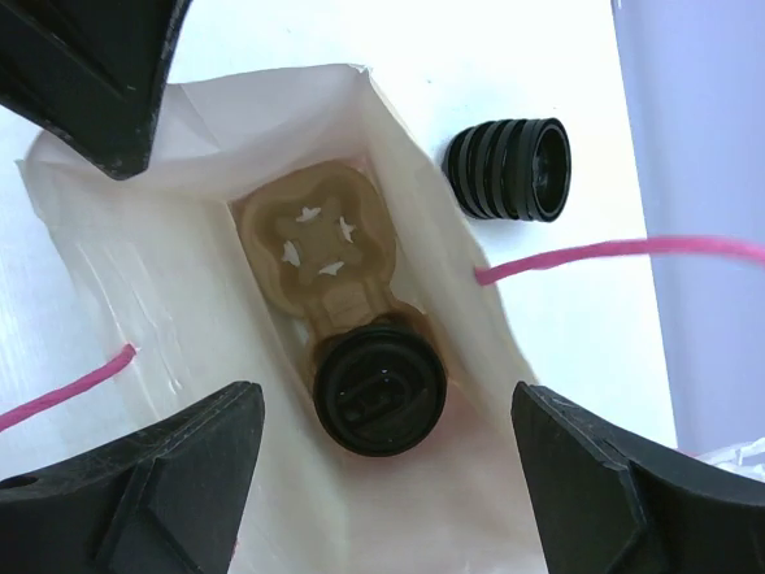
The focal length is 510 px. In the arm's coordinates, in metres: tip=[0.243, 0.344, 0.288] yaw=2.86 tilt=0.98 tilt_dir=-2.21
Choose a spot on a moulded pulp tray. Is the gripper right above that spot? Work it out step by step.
Moulded pulp tray: at (317, 239)
Going straight down, the gripper lands at: (216, 342)
Error right in the picture ≈ 0.070 m
Error up in the picture ≈ 0.079 m
Picture right, in the arm's axes = (cos(yaw), sin(yaw)) = (cos(2.86), sin(2.86)) = (-0.961, 0.278)
Picture up, in the arm's axes = (-sin(yaw), cos(yaw)) = (-0.278, -0.961)
Move = error right · picture right + error up · picture up = 0.070 · (-0.961, 0.278) + 0.079 · (-0.278, -0.961) = (-0.089, -0.056) m
Goal = tip + move = (0.243, 0.344) + (-0.089, -0.056) = (0.154, 0.288) m
Length of the move = √((-0.089)² + (-0.056)²) = 0.105 m
Lined up (within 0.02 m)? 0.105 ≥ 0.02, so no
